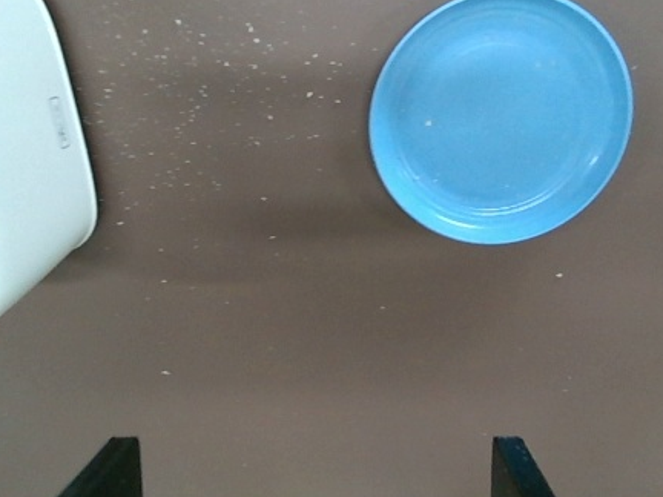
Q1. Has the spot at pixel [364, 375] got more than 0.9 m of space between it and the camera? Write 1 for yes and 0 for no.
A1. 0

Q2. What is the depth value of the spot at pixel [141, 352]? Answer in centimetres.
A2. Approximately 57.8 cm.

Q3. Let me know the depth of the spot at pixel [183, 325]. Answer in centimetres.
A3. I'd estimate 56.4 cm.

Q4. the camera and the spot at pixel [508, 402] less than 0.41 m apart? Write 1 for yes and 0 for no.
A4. 0

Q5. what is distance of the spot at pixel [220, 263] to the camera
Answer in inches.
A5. It's 21.0 in away.

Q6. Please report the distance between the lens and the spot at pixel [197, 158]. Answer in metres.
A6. Its depth is about 0.492 m.

